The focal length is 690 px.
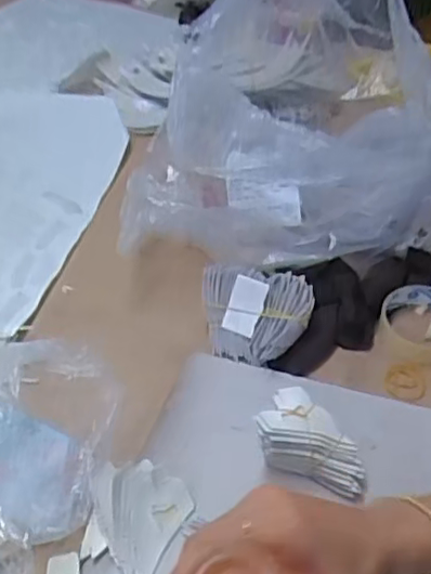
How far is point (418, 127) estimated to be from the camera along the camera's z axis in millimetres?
770

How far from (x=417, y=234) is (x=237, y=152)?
21.3cm

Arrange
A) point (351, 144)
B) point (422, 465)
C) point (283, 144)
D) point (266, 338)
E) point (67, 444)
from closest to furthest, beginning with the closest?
point (67, 444), point (422, 465), point (266, 338), point (283, 144), point (351, 144)

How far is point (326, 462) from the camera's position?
52.7cm

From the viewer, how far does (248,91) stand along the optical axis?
944 millimetres

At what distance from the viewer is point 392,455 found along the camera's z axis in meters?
0.573

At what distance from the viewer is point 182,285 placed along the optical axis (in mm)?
759

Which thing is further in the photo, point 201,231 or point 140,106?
point 140,106

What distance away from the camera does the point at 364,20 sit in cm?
87.0

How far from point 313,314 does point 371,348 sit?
67 millimetres

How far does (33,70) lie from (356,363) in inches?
27.08

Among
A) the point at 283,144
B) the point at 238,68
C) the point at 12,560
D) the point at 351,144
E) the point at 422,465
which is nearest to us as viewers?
the point at 12,560

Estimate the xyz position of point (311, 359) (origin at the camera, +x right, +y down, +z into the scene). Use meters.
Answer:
(0.091, 0.068, 0.646)

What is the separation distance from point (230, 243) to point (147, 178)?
0.416ft

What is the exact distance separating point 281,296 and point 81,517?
0.921ft

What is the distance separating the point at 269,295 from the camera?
63.8cm

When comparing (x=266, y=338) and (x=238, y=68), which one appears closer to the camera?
(x=266, y=338)

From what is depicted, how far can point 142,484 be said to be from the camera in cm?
50.3

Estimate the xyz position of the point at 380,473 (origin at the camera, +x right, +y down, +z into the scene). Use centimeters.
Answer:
(14.2, 16.0, 56.9)

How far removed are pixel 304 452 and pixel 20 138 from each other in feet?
1.910

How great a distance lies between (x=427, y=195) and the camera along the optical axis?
72.8cm

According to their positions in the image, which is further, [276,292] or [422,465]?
[276,292]

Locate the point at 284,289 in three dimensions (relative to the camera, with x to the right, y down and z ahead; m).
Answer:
(0.064, 0.003, 0.640)
